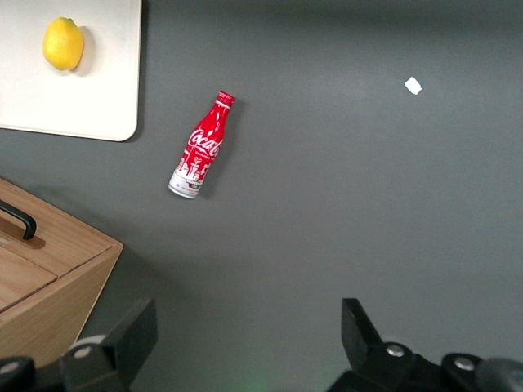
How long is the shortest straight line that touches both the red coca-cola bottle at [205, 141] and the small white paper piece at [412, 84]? ~29.2 centimeters.
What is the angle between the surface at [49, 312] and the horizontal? ~89°.
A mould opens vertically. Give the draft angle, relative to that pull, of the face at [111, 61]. ~89°.
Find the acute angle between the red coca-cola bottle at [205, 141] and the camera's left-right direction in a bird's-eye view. ~63°.
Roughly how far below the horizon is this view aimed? ~80°.
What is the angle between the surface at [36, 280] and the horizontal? ~89°.
